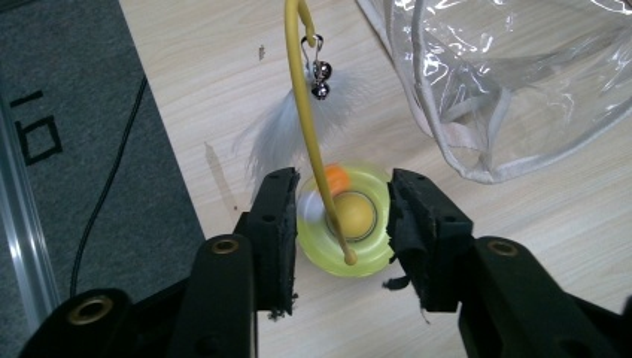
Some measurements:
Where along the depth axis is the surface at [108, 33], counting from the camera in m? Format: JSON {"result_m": 1.006}
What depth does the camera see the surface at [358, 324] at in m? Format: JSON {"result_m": 0.278}
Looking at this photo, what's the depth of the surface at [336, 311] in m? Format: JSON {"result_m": 0.279}
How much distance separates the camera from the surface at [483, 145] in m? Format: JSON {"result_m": 0.218}
